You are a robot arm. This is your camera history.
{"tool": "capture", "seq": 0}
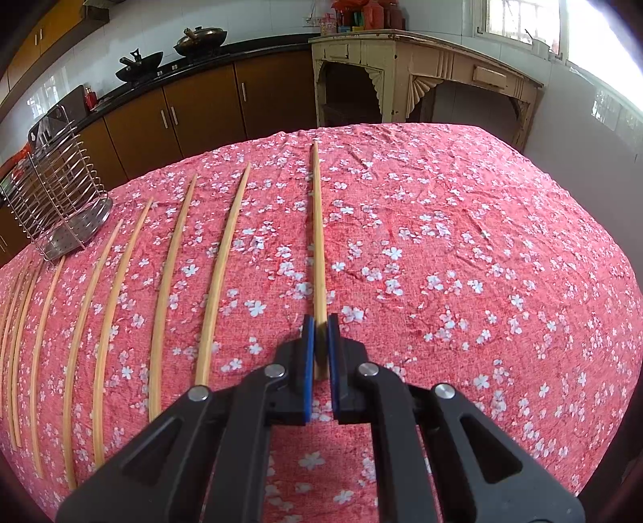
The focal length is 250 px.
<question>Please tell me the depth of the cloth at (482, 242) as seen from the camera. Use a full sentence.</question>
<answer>The camera sees the cloth at (482, 242) at a depth of 6.4 inches.</answer>
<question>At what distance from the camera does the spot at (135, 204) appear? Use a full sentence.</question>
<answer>The distance between the lens and the spot at (135, 204) is 8.6 inches.</answer>
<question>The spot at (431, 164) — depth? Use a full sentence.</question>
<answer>In this image, the depth of the spot at (431, 164) is roughly 9.6 inches.</answer>
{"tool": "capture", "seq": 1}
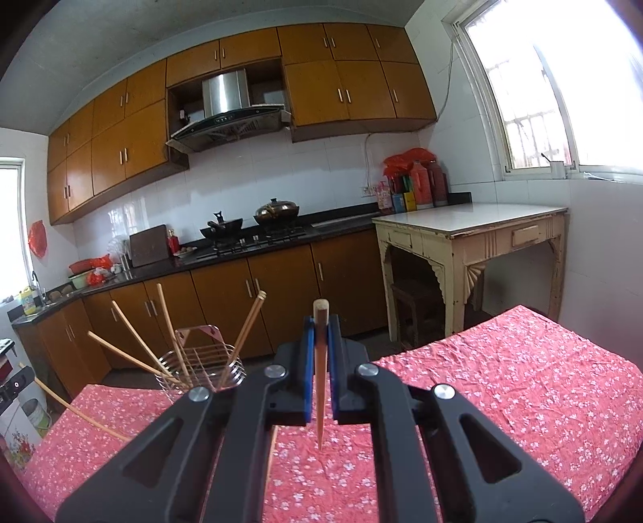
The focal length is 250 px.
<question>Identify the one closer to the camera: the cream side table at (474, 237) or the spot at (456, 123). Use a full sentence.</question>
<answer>Depth-wise, of the cream side table at (474, 237) and the spot at (456, 123), the nearer is the cream side table at (474, 237).</answer>
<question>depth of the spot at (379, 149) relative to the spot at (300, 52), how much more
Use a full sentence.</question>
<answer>The difference in camera distance, the spot at (379, 149) minus the spot at (300, 52), is 22.5 inches.</answer>
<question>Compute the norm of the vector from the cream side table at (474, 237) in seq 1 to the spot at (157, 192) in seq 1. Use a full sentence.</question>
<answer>In the real scene, the cream side table at (474, 237) in seq 1 and the spot at (157, 192) in seq 1 are separated by 84.8 inches, point to point.</answer>
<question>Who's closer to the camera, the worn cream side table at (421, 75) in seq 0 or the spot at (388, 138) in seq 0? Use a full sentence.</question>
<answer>Of the worn cream side table at (421, 75) in seq 0 and the spot at (388, 138) in seq 0, the lower depth value goes to the spot at (388, 138) in seq 0.</answer>
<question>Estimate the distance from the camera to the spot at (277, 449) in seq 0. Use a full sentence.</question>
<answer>Seen from the camera, the spot at (277, 449) in seq 0 lies at a depth of 3.4 inches.</answer>
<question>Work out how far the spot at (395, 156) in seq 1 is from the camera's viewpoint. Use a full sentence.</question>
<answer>The camera is separated from the spot at (395, 156) in seq 1 by 71.0 inches.</answer>
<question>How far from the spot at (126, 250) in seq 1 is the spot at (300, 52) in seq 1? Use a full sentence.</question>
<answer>The real-world distance between the spot at (300, 52) in seq 1 and the spot at (126, 250) in seq 1 is approximately 82.9 inches.</answer>
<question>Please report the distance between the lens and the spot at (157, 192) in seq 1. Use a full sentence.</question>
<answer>Looking through the camera, the spot at (157, 192) in seq 1 is about 65.8 inches away.</answer>
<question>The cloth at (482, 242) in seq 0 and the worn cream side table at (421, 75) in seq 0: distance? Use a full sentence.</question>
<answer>The estimated distance from the worn cream side table at (421, 75) in seq 0 to the cloth at (482, 242) in seq 0 is 22.0 inches.</answer>
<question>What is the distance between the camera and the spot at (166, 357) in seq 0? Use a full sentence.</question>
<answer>The distance from the camera to the spot at (166, 357) in seq 0 is 4.5 inches.</answer>
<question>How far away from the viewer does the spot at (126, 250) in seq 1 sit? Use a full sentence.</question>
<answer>The camera's distance to the spot at (126, 250) in seq 1 comes out to 65.5 inches.</answer>
